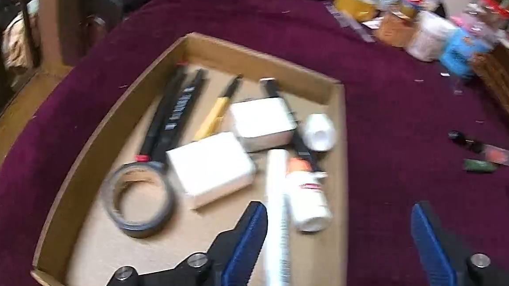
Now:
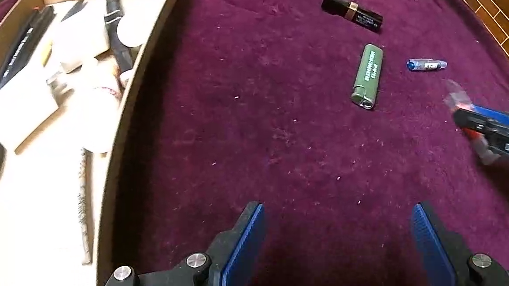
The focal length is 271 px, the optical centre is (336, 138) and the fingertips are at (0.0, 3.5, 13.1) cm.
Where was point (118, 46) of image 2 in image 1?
[304, 147]
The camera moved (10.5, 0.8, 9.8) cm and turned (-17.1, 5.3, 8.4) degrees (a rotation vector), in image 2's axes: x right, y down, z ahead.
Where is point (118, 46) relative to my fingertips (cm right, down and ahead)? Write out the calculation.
Same point in image 1: (304, 147)
Lens distortion: too large to triangulate
Depth ≈ 14.4 cm
Right of the camera ≈ -16.3 cm
Down from the camera ≈ -6.8 cm
From the fingertips = (right, down, depth) - fingertips = (-16.3, -6.8, 14.4) - (0.0, 3.5, 13.1) = (-16.3, -10.3, 1.3) cm
Between the fingers? no
